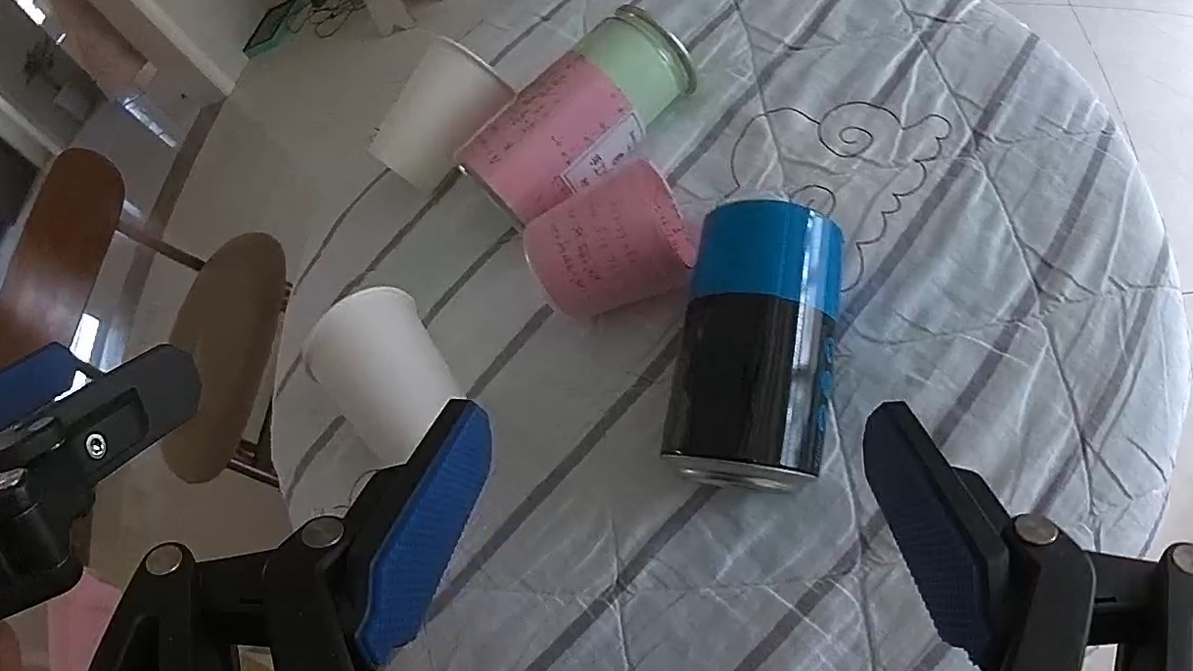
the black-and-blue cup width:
0.059 m
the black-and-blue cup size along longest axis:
0.113 m
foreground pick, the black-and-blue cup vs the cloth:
The black-and-blue cup
